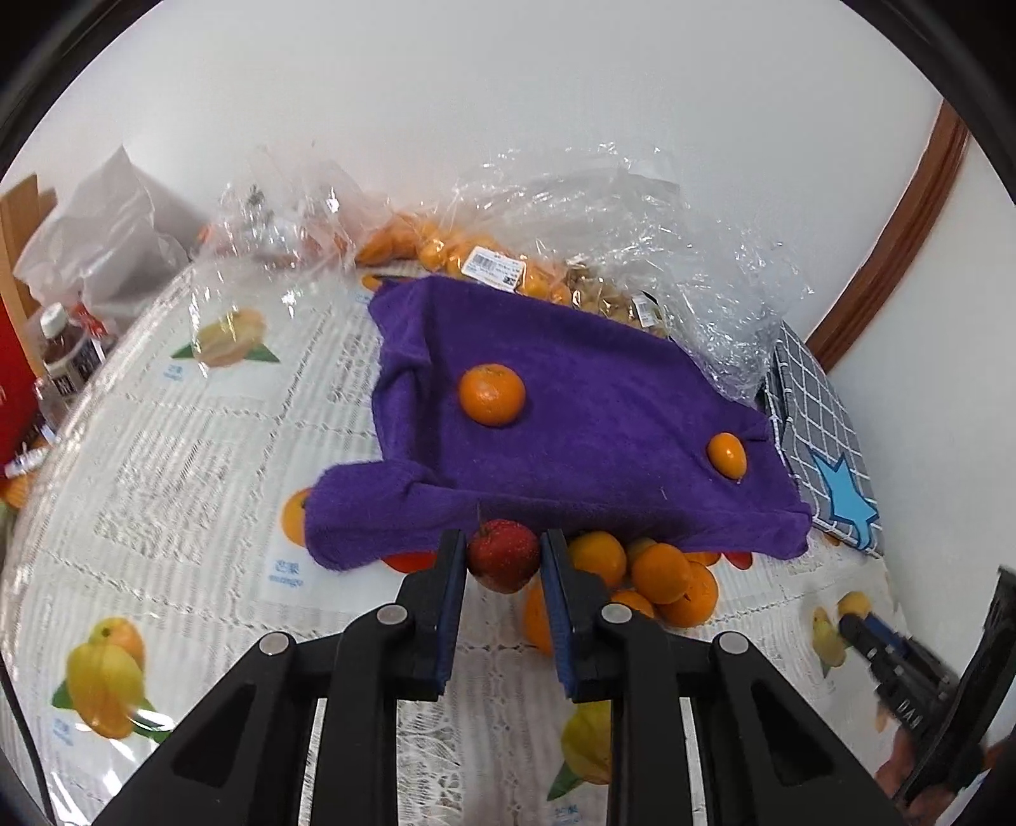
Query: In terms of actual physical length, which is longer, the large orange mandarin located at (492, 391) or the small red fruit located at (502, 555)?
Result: the large orange mandarin
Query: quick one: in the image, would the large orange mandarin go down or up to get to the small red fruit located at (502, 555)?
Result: down
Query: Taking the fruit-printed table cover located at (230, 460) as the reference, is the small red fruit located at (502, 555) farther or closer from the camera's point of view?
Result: closer
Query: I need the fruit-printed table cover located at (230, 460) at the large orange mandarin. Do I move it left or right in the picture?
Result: right
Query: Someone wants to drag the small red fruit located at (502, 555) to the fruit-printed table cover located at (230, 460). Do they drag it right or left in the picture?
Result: left
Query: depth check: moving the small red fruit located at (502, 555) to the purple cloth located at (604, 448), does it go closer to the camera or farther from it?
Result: farther
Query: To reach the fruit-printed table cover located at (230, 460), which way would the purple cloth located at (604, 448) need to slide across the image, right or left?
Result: left
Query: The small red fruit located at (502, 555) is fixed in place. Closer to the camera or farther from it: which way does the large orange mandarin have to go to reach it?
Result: closer
